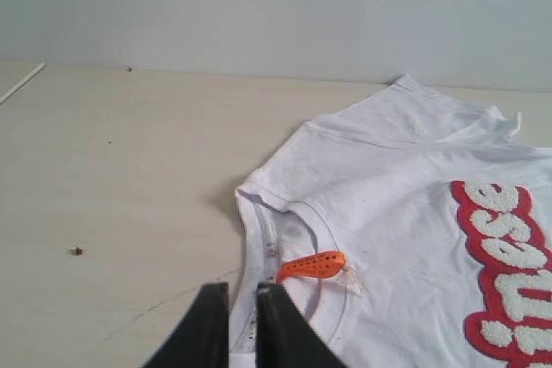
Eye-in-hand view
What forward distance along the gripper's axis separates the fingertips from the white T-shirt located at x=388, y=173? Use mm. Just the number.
349
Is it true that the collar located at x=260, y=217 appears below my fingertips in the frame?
no
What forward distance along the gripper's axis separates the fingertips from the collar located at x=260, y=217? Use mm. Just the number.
280
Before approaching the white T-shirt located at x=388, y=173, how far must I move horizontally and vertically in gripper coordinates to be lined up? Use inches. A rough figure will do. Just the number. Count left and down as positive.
[-6, 3]
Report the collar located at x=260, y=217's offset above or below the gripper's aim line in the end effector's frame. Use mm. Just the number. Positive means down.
96
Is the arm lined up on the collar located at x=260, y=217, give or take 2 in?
no
